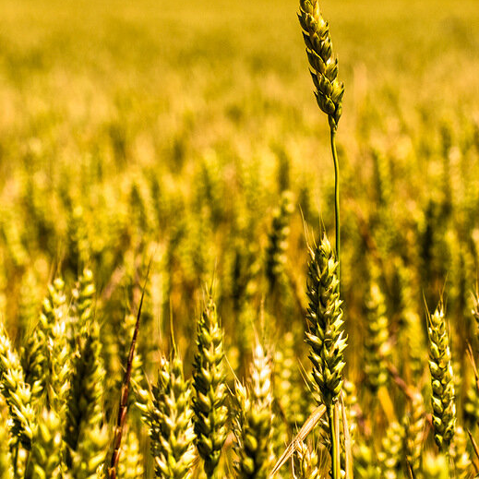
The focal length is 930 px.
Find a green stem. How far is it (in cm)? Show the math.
Location: (337, 210)
Opposite edges: (332, 127), (341, 293)
Size in the image = √((341 − 332)² + (293 − 127)²) = 166 px
Actual size ≈ 8.4 cm
Distance = focal length × actual size ÷ size in the image = 930 × 8.4 ÷ 166 = 47.1 cm
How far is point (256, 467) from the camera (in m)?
0.424
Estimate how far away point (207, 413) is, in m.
0.454
